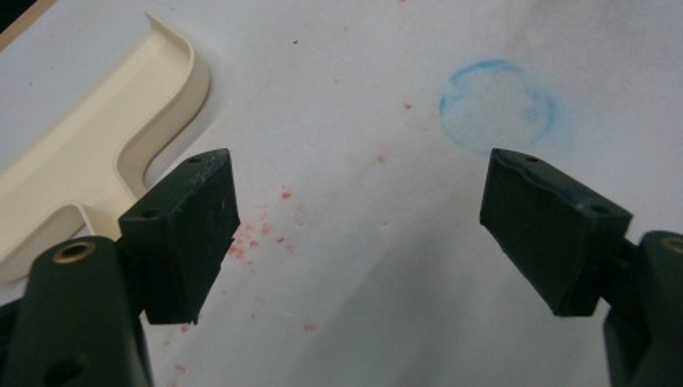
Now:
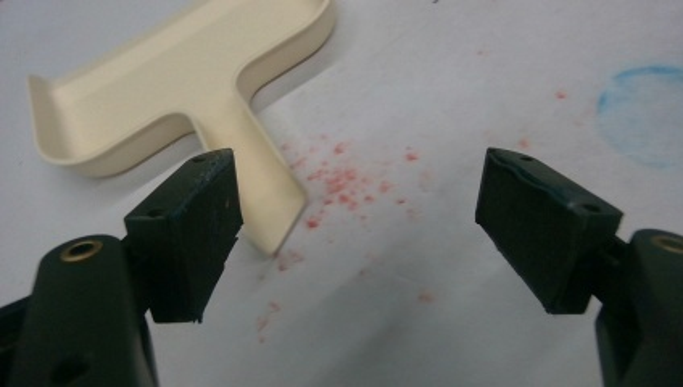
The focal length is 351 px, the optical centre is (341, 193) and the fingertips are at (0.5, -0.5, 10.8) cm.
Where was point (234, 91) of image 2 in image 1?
[116, 174]
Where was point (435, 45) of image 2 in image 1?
[299, 84]
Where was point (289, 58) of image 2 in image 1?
[170, 127]
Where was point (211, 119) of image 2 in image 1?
[98, 206]
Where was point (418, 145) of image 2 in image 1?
[290, 183]
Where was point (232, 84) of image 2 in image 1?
[114, 168]
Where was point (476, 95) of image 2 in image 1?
[336, 123]
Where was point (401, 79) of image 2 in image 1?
[272, 123]
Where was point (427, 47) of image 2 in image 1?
[292, 87]
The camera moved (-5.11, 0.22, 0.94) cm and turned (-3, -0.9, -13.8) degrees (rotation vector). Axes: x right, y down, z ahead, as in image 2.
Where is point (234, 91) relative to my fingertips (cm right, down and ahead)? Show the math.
Match in image 1: (116, 174)
Lens distortion: small
With the camera's turn undone = (116, 174) rotated by (3, 0.9, 13.8) degrees = (135, 103)
Parallax in x = 135 - 234 = -99 px
Pixels from centre = 135 - 341 = -206 px
Depth = (focal length * move right - pixels from centre * move ahead) / parallax = (351 * (-5.11) - (-206) * 0.94) / (-99) = (-1793.61 - (-193.64)) / (-99) = -1599.97 / (-99) = 16.2 cm
Right of the camera = (x - centre x) * depth / focal length = (234 - 341) * 16.2 / 351 = -4.9 cm
Down from the camera = (y - centre y) * depth / focal length = (91 - 193) * 16.2 / 351 = -4.7 cm
Offset = (right, down, depth) - fingertips = (-4.9, -4.7, 16.2) - (0.5, -0.5, 10.8) = (-5.4, -4.2, 5.4) cm
Between the fingers? no
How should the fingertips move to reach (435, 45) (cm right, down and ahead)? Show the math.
Match in image 1: (299, 84)
Lens distortion: small
With the camera's turn undone = (299, 84) rotated by (3, 0.9, 13.8) degrees = (334, 57)
Parallax in x = 334 - 435 = -101 px
Pixels from centre = 334 - 341 = -7 px
Depth = (focal length * move right - pixels from centre * move ahead) / parallax = (351 * (-5.11) - (-7) * 0.94) / (-101) = (-1793.61 - (-6.58)) / (-101) = -1787.03 / (-101) = 17.7 cm
Right of the camera = (x - centre x) * depth / focal length = (435 - 341) * 17.7 / 351 = 4.7 cm
Down from the camera = (y - centre y) * depth / focal length = (45 - 193) * 17.7 / 351 = -7.5 cm
Offset = (right, down, depth) - fingertips = (4.7, -7.5, 17.7) - (0.5, -0.5, 10.8) = (4.2, -7.0, 6.9) cm
Between the fingers? no
